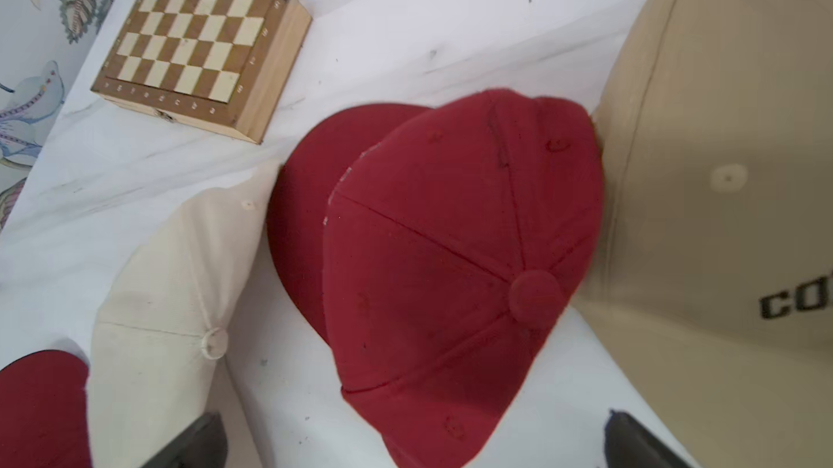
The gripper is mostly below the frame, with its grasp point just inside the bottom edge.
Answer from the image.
if the hand moves 60 cm straight ahead, does it still fall short of the chessboard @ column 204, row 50
Reply YES or NO.
Answer:
NO
if the hand moves 8 cm straight ahead, does it still fall short of the dark red baseball cap @ column 450, row 247
Reply YES or NO.
Answer:
NO
if the hand moves 5.7 cm straight ahead, does it still fall short of the tan cap @ column 777, row 297
Reply YES or NO.
Answer:
NO
What's the horizontal offset of the dark red baseball cap @ column 450, row 247 from the tool tip in this view?
Answer:
Right: 1.1 cm
